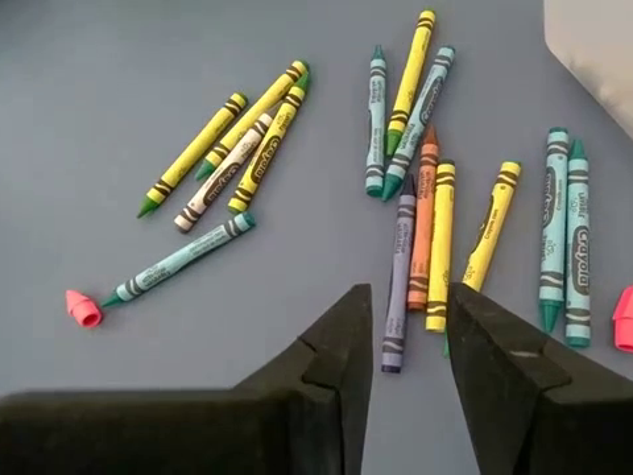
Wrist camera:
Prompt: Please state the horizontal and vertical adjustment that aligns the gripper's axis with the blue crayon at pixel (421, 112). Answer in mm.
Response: 15 millimeters to the right, then 37 millimeters up

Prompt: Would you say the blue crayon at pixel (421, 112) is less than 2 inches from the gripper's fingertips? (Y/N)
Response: N

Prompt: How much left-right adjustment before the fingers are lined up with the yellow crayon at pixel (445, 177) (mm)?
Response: 24 millimeters to the right

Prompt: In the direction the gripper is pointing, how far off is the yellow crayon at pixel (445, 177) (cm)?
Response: ~10.0 centimeters

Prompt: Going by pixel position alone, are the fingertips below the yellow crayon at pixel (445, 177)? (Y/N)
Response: Y

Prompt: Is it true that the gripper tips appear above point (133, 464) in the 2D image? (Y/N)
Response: Y

